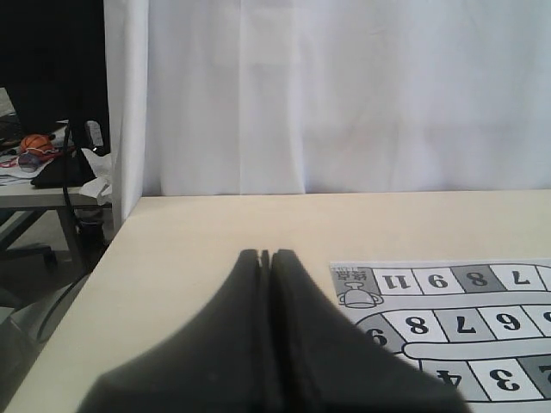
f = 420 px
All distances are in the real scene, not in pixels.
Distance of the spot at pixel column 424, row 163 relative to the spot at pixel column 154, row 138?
43.8 cm
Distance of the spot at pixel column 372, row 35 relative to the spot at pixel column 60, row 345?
54.1 cm
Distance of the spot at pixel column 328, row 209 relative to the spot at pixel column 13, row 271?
144.5 cm
